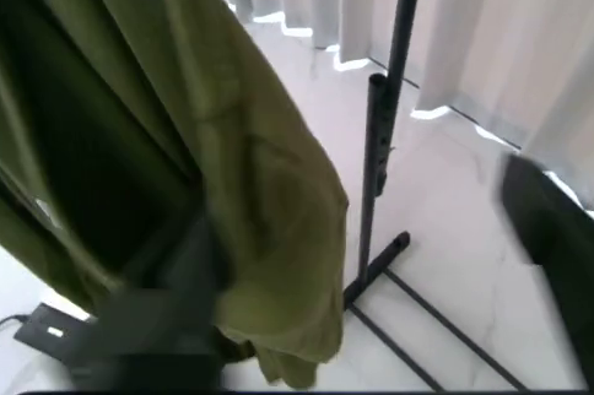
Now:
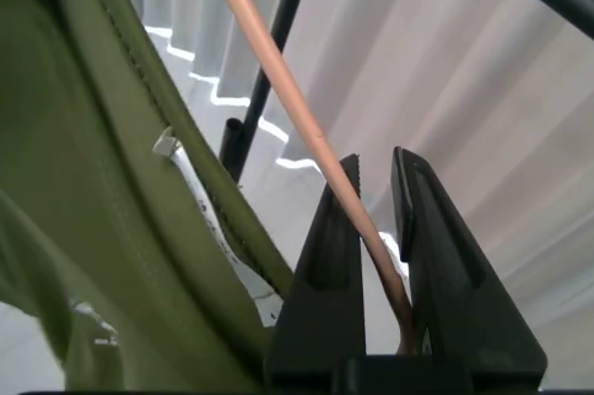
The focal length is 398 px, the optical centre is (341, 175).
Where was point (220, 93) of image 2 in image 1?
[342, 59]
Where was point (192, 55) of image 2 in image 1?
[310, 31]
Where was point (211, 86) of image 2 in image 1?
[333, 54]
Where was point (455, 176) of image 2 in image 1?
out of view
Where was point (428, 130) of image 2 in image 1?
[593, 35]
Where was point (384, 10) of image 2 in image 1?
out of view
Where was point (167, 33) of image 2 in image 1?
[279, 17]
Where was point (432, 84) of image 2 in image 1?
out of view
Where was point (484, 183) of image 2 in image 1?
out of view
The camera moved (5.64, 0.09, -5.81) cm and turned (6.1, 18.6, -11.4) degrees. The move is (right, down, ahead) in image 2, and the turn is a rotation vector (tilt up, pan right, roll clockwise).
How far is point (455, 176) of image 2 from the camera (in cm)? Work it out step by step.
Match in image 1: out of view, so can't triangulate
Depth ~ 121.9 cm
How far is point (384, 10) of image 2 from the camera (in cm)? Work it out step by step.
Match in image 1: out of view, so can't triangulate
Depth ~ 114.9 cm
